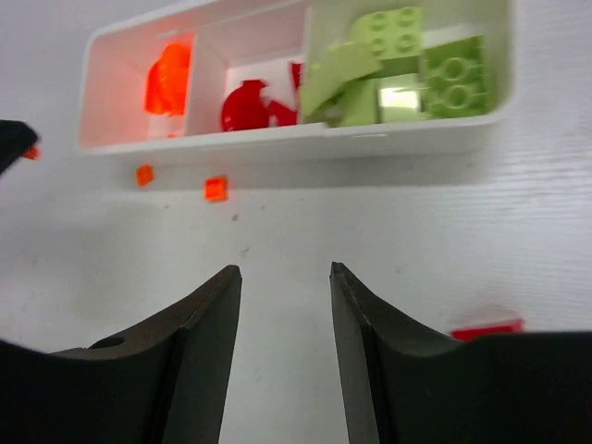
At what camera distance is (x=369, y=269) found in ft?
0.740

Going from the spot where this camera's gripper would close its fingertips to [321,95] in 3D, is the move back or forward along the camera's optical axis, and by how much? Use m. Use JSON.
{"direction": "forward", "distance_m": 0.041}

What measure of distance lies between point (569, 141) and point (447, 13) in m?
0.096

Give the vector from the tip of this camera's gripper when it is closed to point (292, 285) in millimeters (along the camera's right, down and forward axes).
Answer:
(2, 22, 97)

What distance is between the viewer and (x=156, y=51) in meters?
0.277

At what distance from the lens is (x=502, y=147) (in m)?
0.201

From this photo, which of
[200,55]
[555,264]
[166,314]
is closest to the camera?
[166,314]

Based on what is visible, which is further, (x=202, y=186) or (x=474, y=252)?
(x=202, y=186)

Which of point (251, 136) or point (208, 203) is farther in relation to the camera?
point (208, 203)

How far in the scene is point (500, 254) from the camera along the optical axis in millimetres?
196

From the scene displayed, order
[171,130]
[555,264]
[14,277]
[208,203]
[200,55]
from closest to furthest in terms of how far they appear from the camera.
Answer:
[555,264]
[200,55]
[208,203]
[171,130]
[14,277]

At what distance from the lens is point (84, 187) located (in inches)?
13.89

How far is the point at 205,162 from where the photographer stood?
0.908ft

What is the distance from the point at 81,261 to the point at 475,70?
35.4cm

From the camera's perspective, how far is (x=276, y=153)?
0.229m

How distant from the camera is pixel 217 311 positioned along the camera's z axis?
0.100 m

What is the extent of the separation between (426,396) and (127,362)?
39 millimetres

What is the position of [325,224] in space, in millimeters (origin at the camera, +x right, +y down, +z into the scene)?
(18, 0, 241)

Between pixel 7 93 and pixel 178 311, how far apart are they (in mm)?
496

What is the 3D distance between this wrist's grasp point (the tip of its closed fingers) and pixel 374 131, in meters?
0.078

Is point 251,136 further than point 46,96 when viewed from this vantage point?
No

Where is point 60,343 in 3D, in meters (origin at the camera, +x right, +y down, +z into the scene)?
(-0.226, 0.113, 0.344)

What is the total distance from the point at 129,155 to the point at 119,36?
0.304ft

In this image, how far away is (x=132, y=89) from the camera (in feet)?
0.991

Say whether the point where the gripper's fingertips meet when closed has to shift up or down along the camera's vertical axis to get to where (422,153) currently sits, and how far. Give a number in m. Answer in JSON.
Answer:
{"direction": "up", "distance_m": 0.061}

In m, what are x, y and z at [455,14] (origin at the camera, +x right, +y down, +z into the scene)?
(0.088, -0.117, 0.201)

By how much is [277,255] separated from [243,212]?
4.3 centimetres
